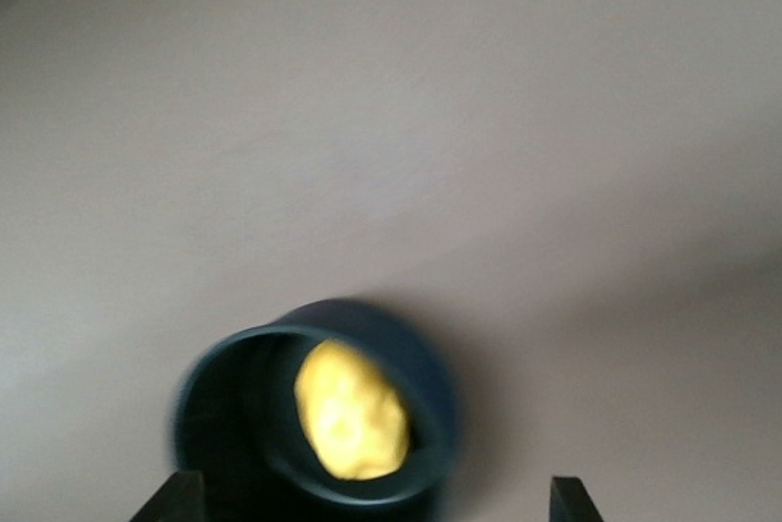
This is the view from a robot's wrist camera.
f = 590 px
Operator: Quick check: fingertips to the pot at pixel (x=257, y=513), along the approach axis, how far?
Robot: Roughly 20.3 cm.
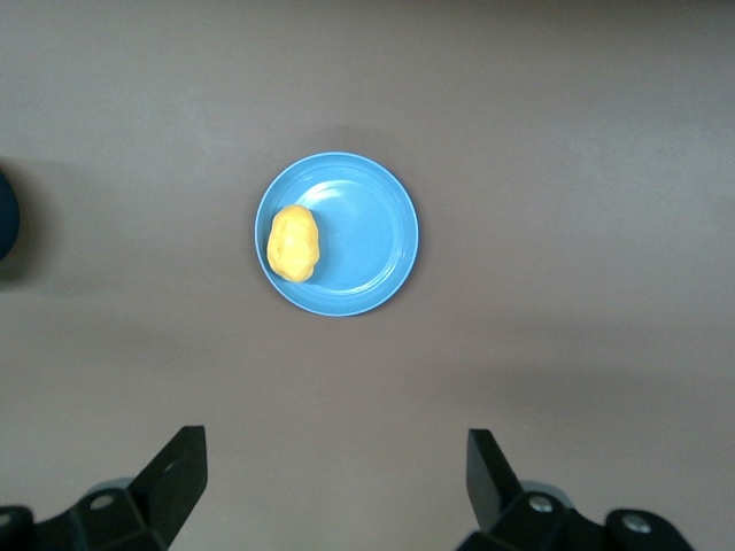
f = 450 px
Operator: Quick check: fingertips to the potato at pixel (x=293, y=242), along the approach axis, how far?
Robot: Roughly 35.4 cm.
